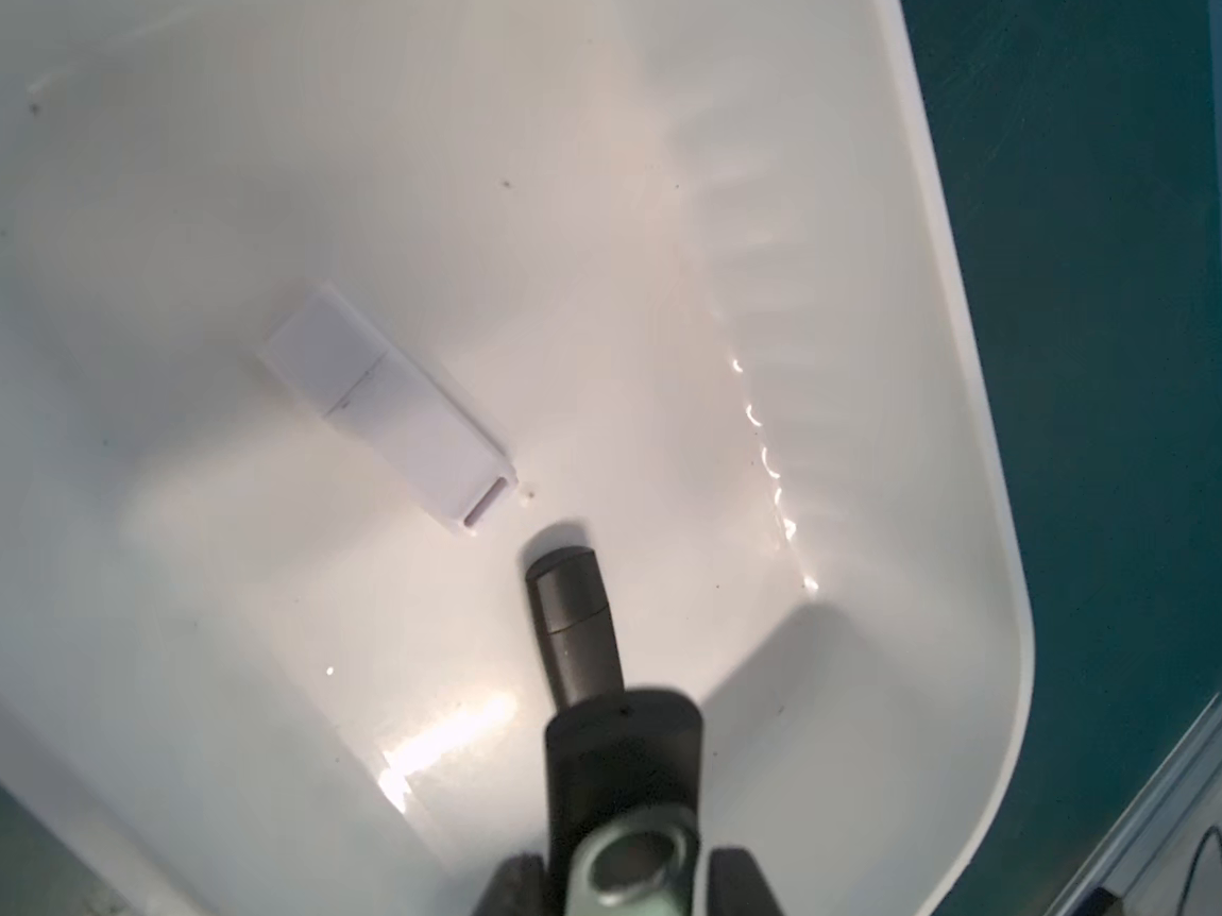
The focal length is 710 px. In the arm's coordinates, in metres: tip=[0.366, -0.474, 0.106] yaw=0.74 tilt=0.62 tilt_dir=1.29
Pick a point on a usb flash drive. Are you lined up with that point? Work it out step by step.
Usb flash drive: at (618, 750)
Where the gripper would land if lowered vertically: (638, 831)
Error right in the picture: about -0.007 m
Error up in the picture: about 0.017 m
Picture right, in the arm's axes = (cos(yaw), sin(yaw)) = (cos(0.74), sin(0.74)) = (0.738, 0.674)
Picture up, in the arm's axes = (-sin(yaw), cos(yaw)) = (-0.674, 0.738)
Move = error right * picture right + error up * picture up = -0.007 * (0.738, 0.674) + 0.017 * (-0.674, 0.738) = (-0.017, 0.008) m
Target = tip + move = (0.366, -0.474) + (-0.017, 0.008) = (0.349, -0.466) m
Distance to move = sqrt((-0.017)^2 + 0.008^2) = 0.019 m
Lined up (within 0.02 m)? 0.019 < 0.02, so yes
